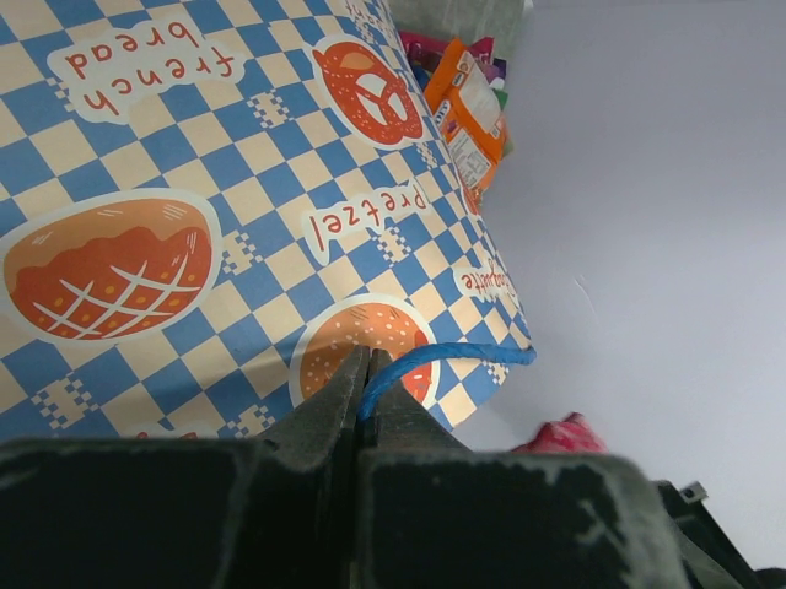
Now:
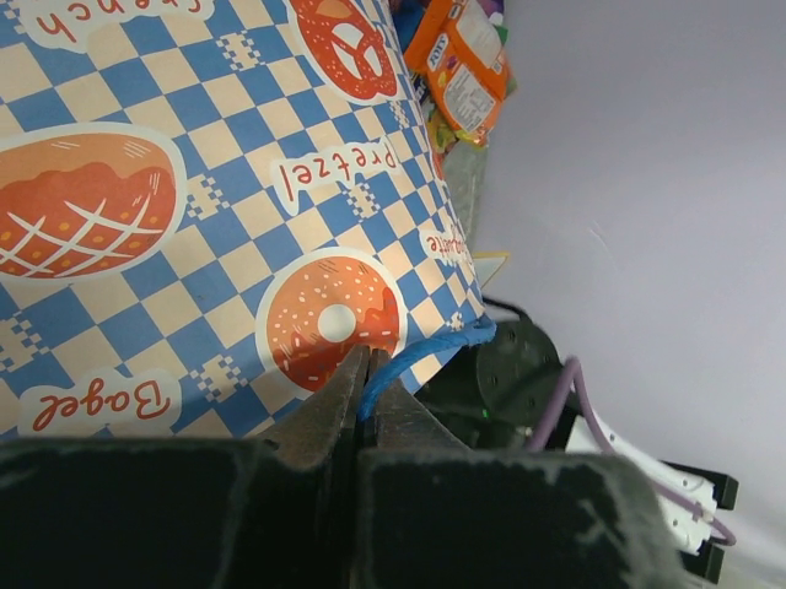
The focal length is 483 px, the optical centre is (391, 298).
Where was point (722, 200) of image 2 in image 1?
[701, 267]
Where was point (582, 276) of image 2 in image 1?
[565, 327]
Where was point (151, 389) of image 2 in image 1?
hidden
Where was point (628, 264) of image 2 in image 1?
[609, 319]
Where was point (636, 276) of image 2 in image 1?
[617, 331]
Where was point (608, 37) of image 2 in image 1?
[602, 103]
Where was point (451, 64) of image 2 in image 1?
[451, 128]
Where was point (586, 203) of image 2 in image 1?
[573, 256]
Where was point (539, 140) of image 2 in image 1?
[532, 192]
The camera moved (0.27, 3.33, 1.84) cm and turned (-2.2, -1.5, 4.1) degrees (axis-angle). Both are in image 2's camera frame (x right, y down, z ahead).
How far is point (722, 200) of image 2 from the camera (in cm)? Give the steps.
Match in image 1: (701, 267)
Lens distortion: small
Corrected for the turn = (701, 267) rotated by (2.2, 1.5, -4.1) degrees = (717, 225)
Shift in y = 225 - 200 = 25 px
Pixels from centre = 225 - 298 = -73 px
Depth = (focal length * move down - pixels from centre * move ahead) / shift = (483 * 3.33 - (-73) * 1.84) / 25 = (1608.39 - (-134.32)) / 25 = 1742.71 / 25 = 69.7 cm
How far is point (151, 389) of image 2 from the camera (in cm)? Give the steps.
Match in image 1: hidden, so can't triangulate
Depth by eye: about 13.9 cm
